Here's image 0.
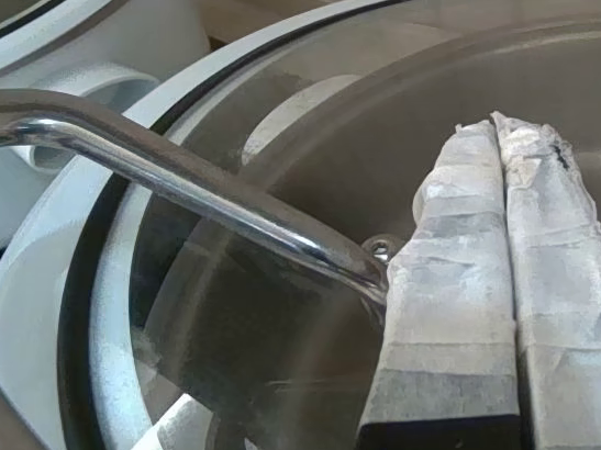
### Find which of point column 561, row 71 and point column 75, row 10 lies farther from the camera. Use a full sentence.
Of point column 561, row 71 and point column 75, row 10, the more distant from the viewpoint is point column 75, row 10.

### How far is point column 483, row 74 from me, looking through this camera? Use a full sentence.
The depth of point column 483, row 74 is 273 millimeters.

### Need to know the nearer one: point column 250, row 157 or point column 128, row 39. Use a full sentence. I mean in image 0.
Of the two, point column 250, row 157 and point column 128, row 39, the one nearest the camera is point column 250, row 157.

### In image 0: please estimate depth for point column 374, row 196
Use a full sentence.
The z-distance from the camera to point column 374, row 196 is 274 millimeters.

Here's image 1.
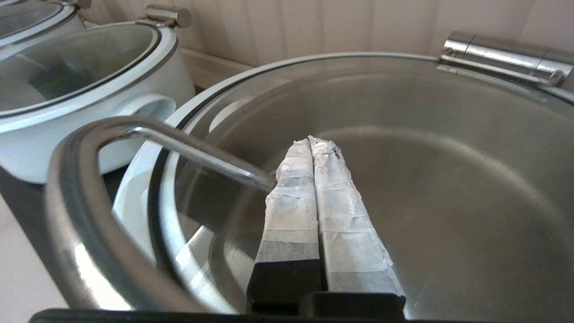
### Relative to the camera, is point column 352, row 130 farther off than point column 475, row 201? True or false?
true

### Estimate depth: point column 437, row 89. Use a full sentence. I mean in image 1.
From the lens, point column 437, row 89 is about 270 millimeters away.

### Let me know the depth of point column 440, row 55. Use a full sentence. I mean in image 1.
By my estimate, point column 440, row 55 is 323 millimeters from the camera.

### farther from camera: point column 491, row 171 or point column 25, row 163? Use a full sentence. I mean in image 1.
Of point column 491, row 171 and point column 25, row 163, the more distant from the viewpoint is point column 25, row 163.

